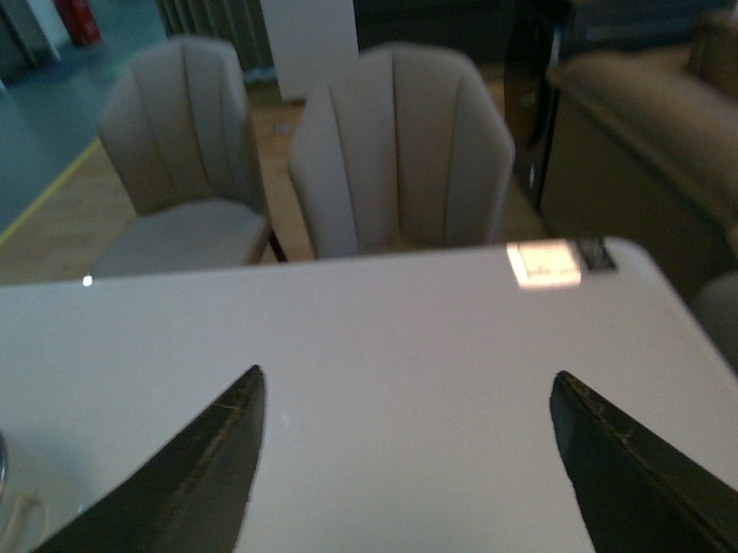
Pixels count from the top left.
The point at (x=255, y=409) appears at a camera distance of 3.6 inches.
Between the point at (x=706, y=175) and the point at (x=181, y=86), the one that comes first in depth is the point at (x=706, y=175).
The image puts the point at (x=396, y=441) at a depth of 20.4 inches.
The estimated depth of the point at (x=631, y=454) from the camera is 2.9 inches.
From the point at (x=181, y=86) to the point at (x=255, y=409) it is 55.6 inches.
